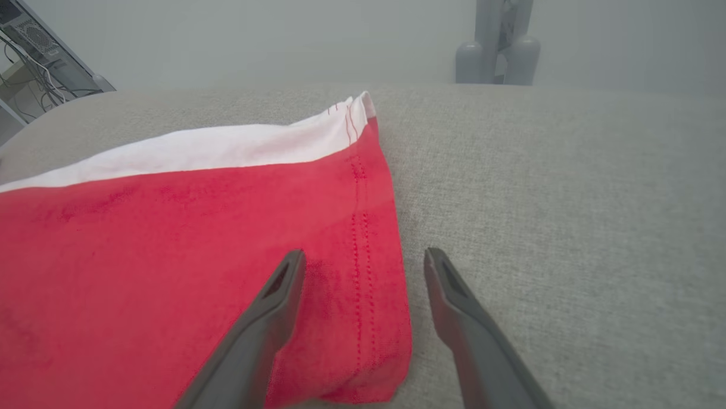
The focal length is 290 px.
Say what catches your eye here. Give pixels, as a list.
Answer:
- shorts [158, 243]

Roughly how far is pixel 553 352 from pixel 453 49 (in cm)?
44.7

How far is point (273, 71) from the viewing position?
1.910ft

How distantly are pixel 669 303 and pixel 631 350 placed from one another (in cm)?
3.2

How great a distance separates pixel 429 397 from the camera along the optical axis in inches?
4.56

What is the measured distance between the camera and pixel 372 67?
0.512m

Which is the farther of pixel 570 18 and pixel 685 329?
pixel 570 18

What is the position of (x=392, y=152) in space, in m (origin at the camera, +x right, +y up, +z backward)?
(0.021, 0.035, -0.204)

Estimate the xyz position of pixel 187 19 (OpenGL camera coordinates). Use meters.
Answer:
(-0.328, 0.347, -0.540)

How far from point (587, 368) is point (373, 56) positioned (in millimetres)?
498

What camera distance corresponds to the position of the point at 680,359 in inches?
4.39

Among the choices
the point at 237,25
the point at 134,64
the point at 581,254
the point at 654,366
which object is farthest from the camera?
the point at 134,64

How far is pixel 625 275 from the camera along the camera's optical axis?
135 mm

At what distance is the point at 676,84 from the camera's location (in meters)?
0.388

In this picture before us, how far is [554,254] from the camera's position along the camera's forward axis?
14.6 centimetres

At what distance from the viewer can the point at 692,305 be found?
123 mm

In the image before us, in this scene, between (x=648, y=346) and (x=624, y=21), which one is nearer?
(x=648, y=346)

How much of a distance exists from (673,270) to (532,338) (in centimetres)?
7.9
